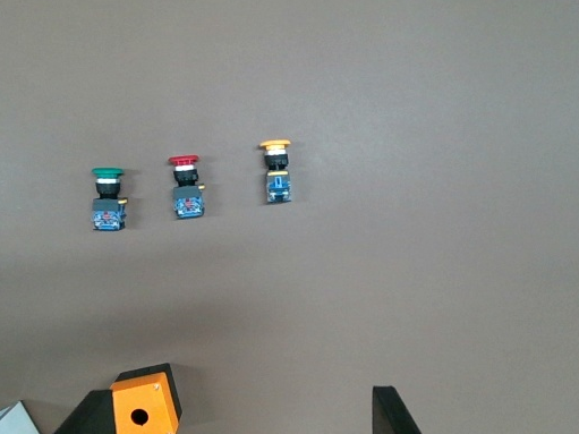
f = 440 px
Q: The spot at (x=345, y=273) is how far from the camera?
A: approximately 59 centimetres
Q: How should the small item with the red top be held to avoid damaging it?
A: Hold it gently by the sides of its body without squeezing hard or bending the top.
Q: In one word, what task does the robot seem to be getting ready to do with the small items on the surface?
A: Picking
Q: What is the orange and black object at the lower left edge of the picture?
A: Part of a gripper
Q: How far do you reckon the green-capped button near (x=109, y=196) is from the spot at (x=120, y=300)?
A: approximately 14 centimetres
